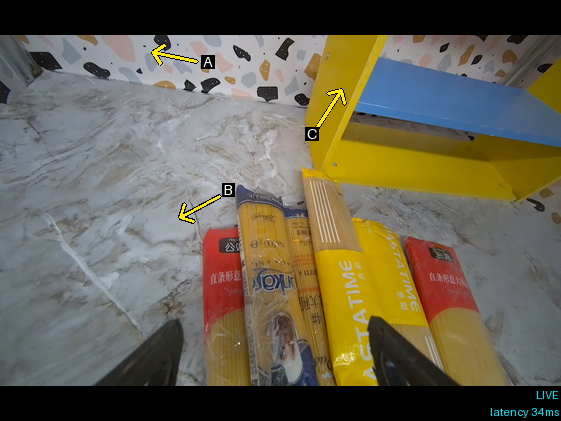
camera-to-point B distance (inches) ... 11.6
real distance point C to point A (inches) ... 17.2
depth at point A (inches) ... 17.4
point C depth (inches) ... 11.6
